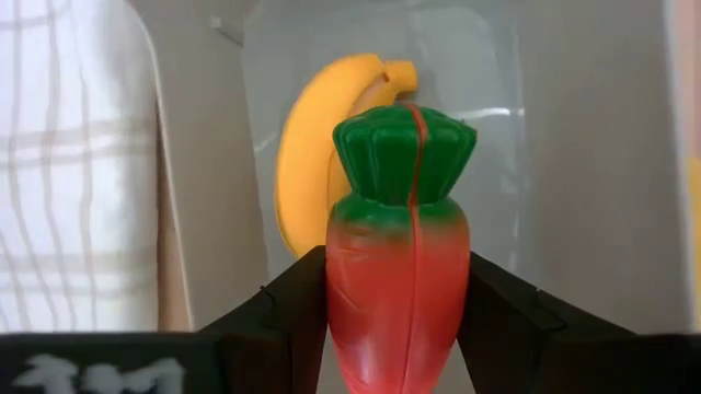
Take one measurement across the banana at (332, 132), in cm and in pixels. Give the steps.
Actual span: about 7.6 cm
Endpoints: (278, 225), (378, 57)
Apparent span = sqrt((378 - 278)^2 + (225 - 57)^2) = 196 px
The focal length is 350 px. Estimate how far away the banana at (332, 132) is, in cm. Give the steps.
Distance from the camera = focal length * actual span / apparent span = 350 * 7.6 / 196 = 13.6 cm
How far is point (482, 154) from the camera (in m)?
0.150
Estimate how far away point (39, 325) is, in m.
0.186
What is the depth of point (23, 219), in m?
0.176
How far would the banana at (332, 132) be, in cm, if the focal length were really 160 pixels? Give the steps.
Distance from the camera = focal length * actual span / apparent span = 160 * 7.6 / 196 = 6.2 cm
